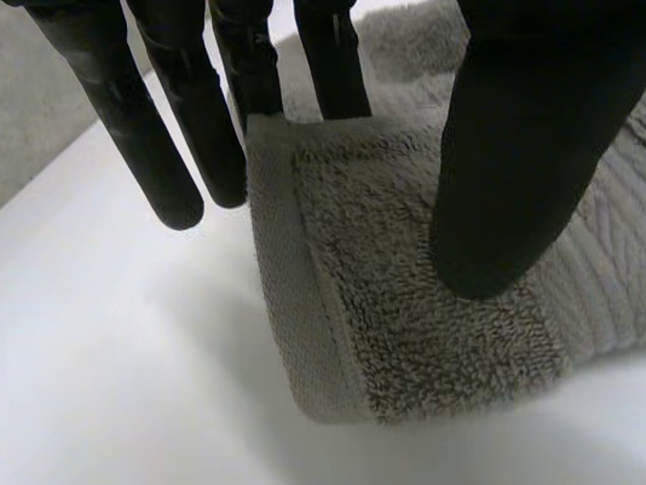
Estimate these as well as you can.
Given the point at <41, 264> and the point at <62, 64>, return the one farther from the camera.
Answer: The point at <62, 64> is farther.
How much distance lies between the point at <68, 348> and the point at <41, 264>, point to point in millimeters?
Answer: My estimate is 122 mm.
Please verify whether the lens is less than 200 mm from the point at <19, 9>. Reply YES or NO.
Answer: NO
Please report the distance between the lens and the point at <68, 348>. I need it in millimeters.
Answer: I'd say 304 mm.
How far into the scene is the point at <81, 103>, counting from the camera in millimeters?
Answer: That's 546 mm.
